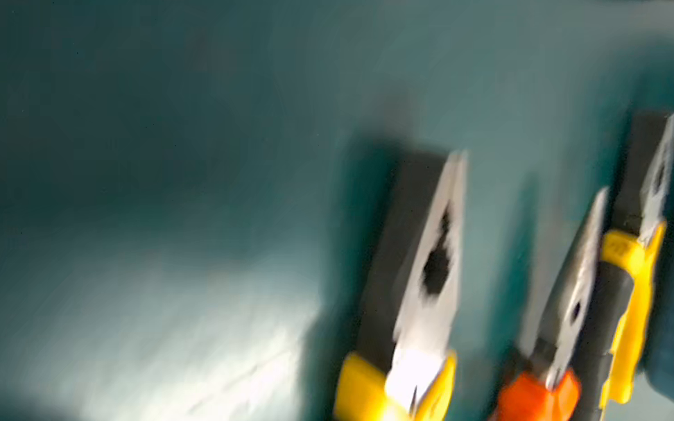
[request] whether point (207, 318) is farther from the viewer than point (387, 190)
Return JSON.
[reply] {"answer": false}
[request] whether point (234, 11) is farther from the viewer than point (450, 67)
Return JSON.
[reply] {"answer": false}
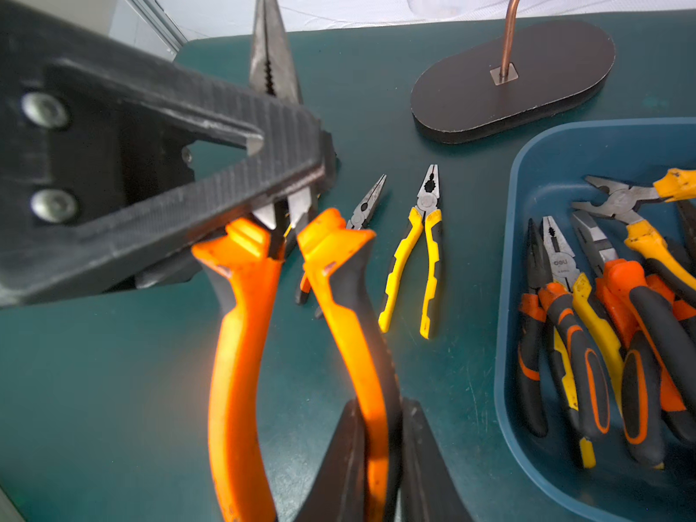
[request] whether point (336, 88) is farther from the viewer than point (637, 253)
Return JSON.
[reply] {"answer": true}
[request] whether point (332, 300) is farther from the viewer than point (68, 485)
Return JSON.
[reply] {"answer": false}
